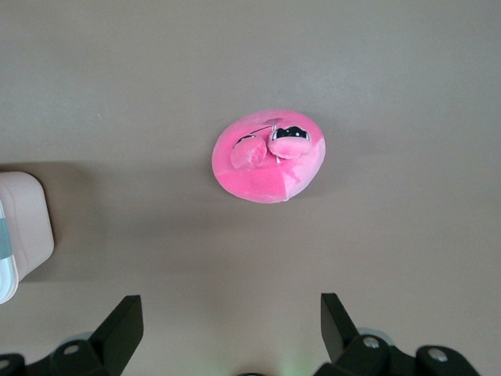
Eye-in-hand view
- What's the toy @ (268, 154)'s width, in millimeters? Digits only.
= 179
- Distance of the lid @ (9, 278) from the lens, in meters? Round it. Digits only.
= 0.49
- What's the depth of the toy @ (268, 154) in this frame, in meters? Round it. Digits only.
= 0.42
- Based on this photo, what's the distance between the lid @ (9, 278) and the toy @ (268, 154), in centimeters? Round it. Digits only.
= 47
